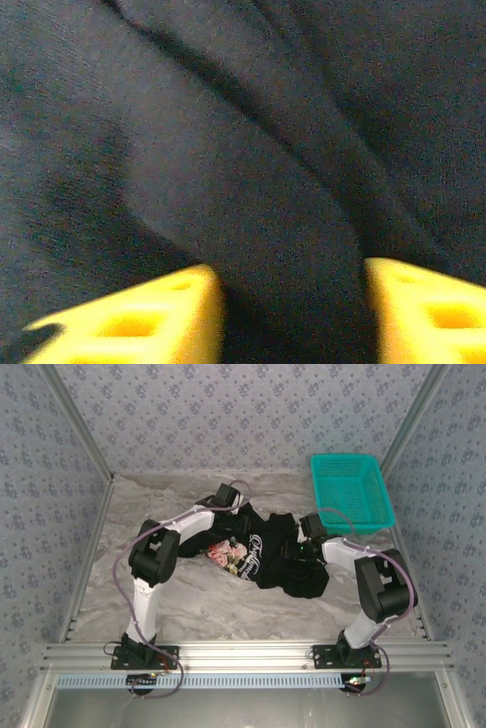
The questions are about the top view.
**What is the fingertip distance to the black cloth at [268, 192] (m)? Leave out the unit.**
0.026

